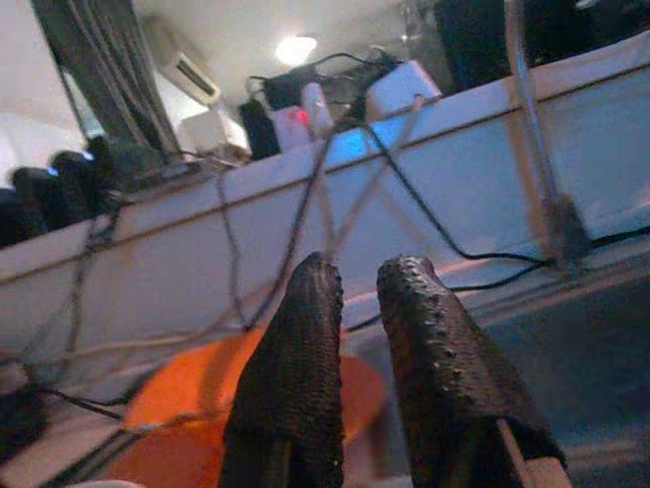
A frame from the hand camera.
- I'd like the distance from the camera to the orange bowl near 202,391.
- approximately 38.7 cm
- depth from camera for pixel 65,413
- approximately 51.4 cm
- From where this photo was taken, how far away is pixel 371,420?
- approximately 30.6 cm
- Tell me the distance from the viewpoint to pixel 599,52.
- approximately 45.2 cm
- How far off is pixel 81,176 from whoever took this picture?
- approximately 56.0 cm
